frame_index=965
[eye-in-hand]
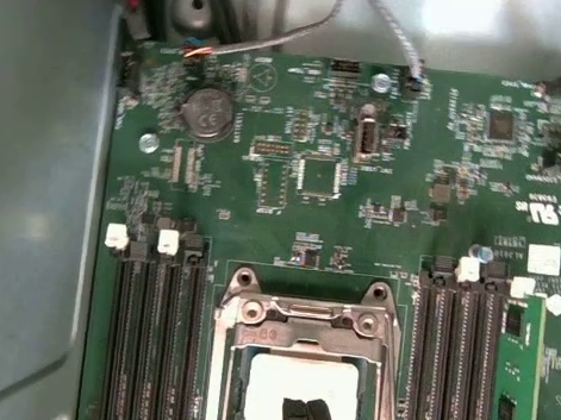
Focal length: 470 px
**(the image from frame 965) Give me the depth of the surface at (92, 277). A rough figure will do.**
194 mm

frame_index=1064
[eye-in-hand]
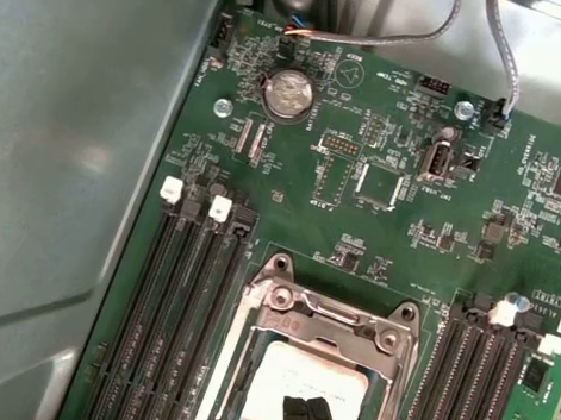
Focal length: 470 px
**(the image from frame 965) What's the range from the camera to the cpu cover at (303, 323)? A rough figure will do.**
185 mm

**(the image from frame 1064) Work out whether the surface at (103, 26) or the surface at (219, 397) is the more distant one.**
the surface at (219, 397)

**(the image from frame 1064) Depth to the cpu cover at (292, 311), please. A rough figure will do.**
186 mm

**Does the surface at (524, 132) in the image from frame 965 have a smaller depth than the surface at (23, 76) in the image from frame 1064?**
no

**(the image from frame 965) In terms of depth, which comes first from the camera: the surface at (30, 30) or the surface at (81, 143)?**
the surface at (30, 30)

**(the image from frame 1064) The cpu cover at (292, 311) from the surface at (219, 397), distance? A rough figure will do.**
47 mm

